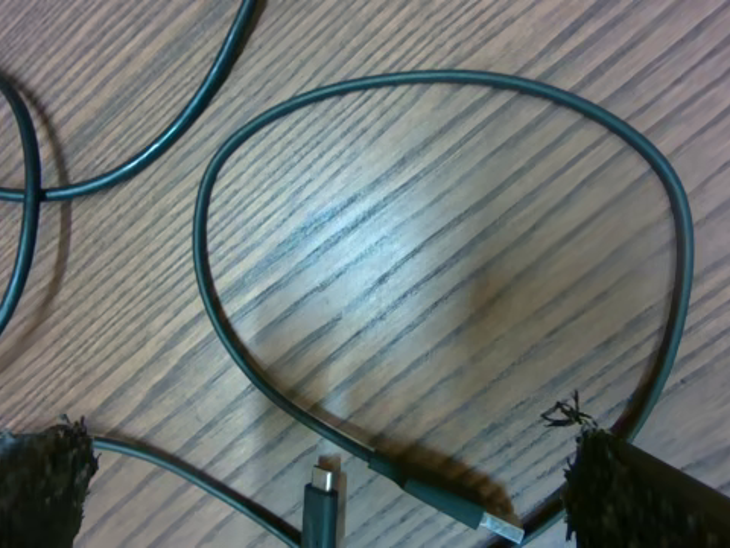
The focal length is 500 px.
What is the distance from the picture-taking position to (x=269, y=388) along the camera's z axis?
16.6 cm

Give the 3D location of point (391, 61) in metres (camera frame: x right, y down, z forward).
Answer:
(0.009, -0.070, 0.163)

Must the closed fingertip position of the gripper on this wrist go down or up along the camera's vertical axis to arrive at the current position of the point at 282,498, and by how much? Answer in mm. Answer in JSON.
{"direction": "down", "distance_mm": 43}

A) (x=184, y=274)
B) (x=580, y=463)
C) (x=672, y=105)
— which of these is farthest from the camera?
(x=184, y=274)

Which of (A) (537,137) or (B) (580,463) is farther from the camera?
(A) (537,137)

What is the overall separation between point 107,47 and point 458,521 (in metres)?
0.21

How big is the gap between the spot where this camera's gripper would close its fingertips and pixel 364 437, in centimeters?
7.3

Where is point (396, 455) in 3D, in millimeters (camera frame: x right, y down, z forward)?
(10, 60, 163)

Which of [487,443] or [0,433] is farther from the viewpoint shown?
[0,433]

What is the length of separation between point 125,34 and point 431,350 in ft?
0.52

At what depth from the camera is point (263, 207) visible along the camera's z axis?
6.64 inches

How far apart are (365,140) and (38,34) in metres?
0.14

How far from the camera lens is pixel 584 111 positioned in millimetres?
153

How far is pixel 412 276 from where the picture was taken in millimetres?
162

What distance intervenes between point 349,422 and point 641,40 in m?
0.15

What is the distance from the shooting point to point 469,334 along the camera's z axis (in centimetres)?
15.9

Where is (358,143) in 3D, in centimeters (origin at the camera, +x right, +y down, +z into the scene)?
(-0.2, -4.3, 16.4)

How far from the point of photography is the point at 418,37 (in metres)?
0.16

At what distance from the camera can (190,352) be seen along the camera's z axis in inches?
6.79

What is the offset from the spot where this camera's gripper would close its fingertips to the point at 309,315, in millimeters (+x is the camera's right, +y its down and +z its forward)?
(-13, -20, 72)

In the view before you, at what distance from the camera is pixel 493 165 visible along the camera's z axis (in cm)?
15.8

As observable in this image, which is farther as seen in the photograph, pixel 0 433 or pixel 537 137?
pixel 0 433

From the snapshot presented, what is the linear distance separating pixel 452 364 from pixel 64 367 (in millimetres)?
143

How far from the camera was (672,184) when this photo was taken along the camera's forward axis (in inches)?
5.87

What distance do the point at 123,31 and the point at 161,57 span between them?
1.9 cm

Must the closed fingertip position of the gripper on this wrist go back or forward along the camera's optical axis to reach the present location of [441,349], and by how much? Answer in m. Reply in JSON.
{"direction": "forward", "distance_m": 0.066}

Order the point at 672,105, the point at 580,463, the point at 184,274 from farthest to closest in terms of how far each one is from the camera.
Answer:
the point at 184,274 > the point at 672,105 > the point at 580,463
